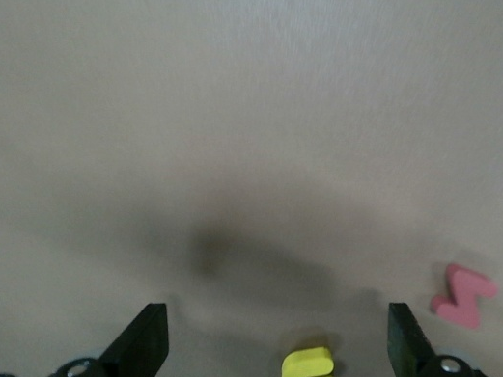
The yellow arch letter @ (309, 374): lateral and vertical shift needed to align the TCP?
Answer: right 0.013 meters / down 0.026 meters
